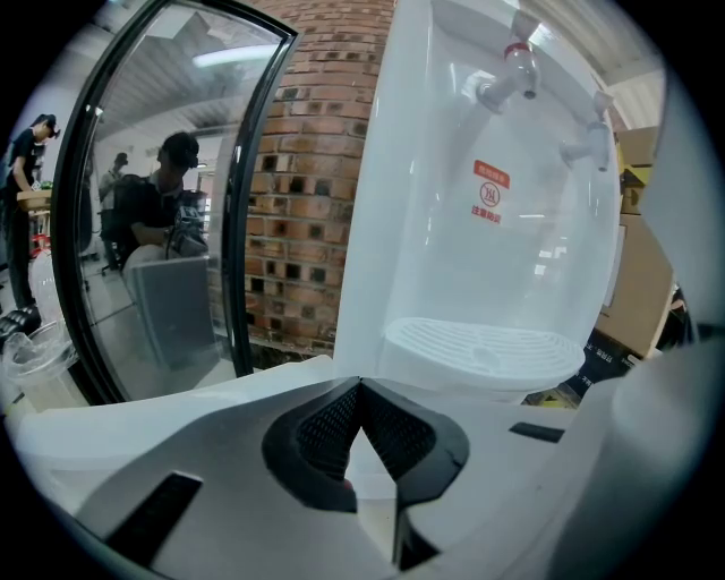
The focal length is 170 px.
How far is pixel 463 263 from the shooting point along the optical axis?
0.125 m

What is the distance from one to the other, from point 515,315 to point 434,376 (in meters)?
0.122

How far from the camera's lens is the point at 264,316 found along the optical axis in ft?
1.659

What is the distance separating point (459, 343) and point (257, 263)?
1.730ft

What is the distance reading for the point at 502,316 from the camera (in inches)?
5.39

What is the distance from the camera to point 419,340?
111 millimetres

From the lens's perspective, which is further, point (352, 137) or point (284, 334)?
point (284, 334)

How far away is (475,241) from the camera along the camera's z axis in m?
0.120

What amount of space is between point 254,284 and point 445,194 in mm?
543

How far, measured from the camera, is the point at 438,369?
0.091 m

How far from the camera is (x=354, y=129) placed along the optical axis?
0.366 m

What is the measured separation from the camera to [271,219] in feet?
1.397

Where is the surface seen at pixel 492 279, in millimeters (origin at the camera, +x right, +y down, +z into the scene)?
(112, -7, 127)

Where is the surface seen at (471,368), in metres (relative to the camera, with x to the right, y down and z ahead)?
(0.066, 0.050, 0.088)

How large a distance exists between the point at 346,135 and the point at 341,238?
0.948ft

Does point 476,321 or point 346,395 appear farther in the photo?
point 476,321

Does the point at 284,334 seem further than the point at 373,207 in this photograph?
Yes
